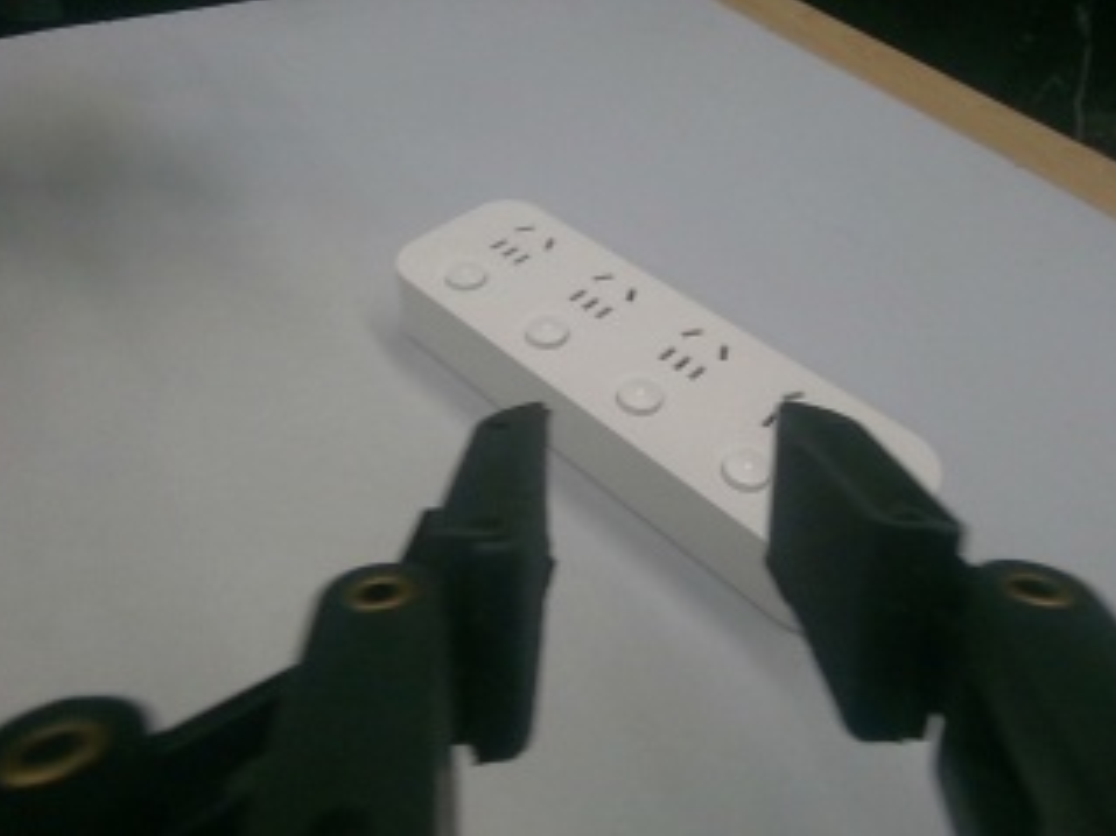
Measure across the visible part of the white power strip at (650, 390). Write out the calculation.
Actual size ≈ 7.2 cm
Opposite edges: (589, 472), (710, 313)
Apparent size = √((710 − 589)² + (472 − 313)²) = 200 px
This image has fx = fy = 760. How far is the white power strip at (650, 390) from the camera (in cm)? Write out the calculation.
Distance from the camera = focal length × actual size / apparent size = 760 × 7.2 / 200 = 27.4 cm
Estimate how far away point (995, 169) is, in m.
0.412
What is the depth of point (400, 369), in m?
0.291
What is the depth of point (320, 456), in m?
0.261
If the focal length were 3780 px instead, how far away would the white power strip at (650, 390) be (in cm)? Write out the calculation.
Distance from the camera = focal length × actual size / apparent size = 3780 × 7.2 / 200 = 136.1 cm
